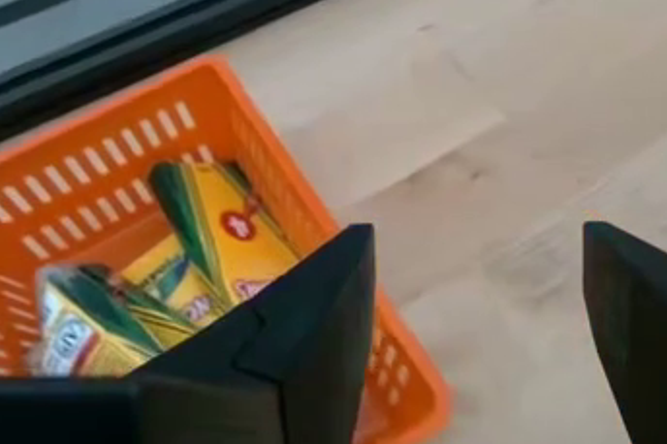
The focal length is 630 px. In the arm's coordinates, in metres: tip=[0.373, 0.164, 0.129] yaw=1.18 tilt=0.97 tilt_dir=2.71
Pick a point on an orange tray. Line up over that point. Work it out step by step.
Orange tray: pixel (4, 198)
Where the gripper would land: (436, 366)
Gap right in the image ~ -0.147 m
Gap up in the image ~ 0.058 m
Image right, in the arm's axes = (cos(yaw), sin(yaw)) = (cos(1.18), sin(1.18)) = (0.381, 0.925)
Image up, in the arm's axes = (-sin(yaw), cos(yaw)) = (-0.925, 0.381)
Move = gap right * image right + gap up * image up = -0.147 * (0.381, 0.925) + 0.058 * (-0.925, 0.381) = (-0.110, -0.114) m
New position = tip + move = (0.373, 0.164) + (-0.110, -0.114) = (0.263, 0.050) m
Distance to move = sqrt((-0.110)**2 + (-0.114)**2) = 0.158 m
Already lined up (within 0.02 m)? 0.158 >= 0.02, so no
